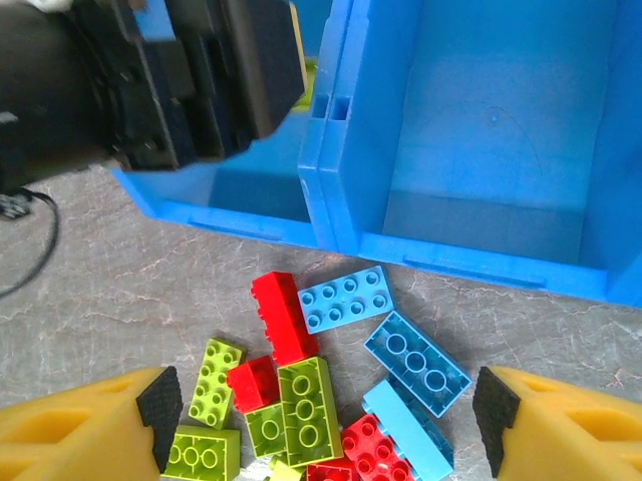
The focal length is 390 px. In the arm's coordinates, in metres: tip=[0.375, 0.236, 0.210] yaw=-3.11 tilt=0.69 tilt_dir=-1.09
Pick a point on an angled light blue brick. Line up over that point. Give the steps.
Angled light blue brick: pixel (402, 348)
Spot straight below the gripper: (415, 332)
Error right in the image: about -0.009 m
Error up in the image: about -0.011 m
Image right, in the arm's axes = (cos(yaw), sin(yaw)) = (cos(-3.11), sin(-3.11)) = (-1.000, -0.032)
Image up, in the arm's axes = (-sin(yaw), cos(yaw)) = (0.032, -1.000)
Move = error right * image right + error up * image up = -0.009 * (-1.000, -0.032) + (-0.011) * (0.032, -1.000) = (0.009, 0.011) m
New position = tip + move = (0.375, 0.236) + (0.009, 0.011) = (0.384, 0.247) m
Distance to move = sqrt(0.009^2 + 0.011^2) = 0.014 m
Lined up before the move (within 0.02 m)? 0.014 < 0.02, so yes
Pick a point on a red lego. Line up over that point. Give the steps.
Red lego: pixel (275, 293)
Spot straight below the gripper: (415, 332)
Error right in the image: about -0.094 m
Error up in the image: about 0.025 m
Image right, in the arm's axes = (cos(yaw), sin(yaw)) = (cos(-3.11), sin(-3.11)) = (-1.000, -0.032)
Image up, in the arm's axes = (-sin(yaw), cos(yaw)) = (0.032, -1.000)
Move = error right * image right + error up * image up = -0.094 * (-1.000, -0.032) + 0.025 * (0.032, -1.000) = (0.095, -0.022) m
New position = tip + move = (0.375, 0.236) + (0.095, -0.022) = (0.470, 0.214) m
Distance to move = sqrt(0.095^2 + (-0.022)^2) = 0.098 m
Lined up before the move (within 0.02 m)? 0.098 >= 0.02, so no
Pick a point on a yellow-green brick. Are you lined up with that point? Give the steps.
Yellow-green brick: pixel (211, 408)
Spot straight below the gripper: (415, 332)
Error right in the image: about -0.159 m
Error up in the image: about -0.063 m
Image right, in the arm's axes = (cos(yaw), sin(yaw)) = (cos(-3.11), sin(-3.11)) = (-1.000, -0.032)
Image up, in the arm's axes = (-sin(yaw), cos(yaw)) = (0.032, -1.000)
Move = error right * image right + error up * image up = -0.159 * (-1.000, -0.032) + (-0.063) * (0.032, -1.000) = (0.157, 0.068) m
New position = tip + move = (0.375, 0.236) + (0.157, 0.068) = (0.532, 0.304) m
Distance to move = sqrt(0.157^2 + 0.068^2) = 0.171 m
Lined up (within 0.02 m)? 0.171 >= 0.02, so no
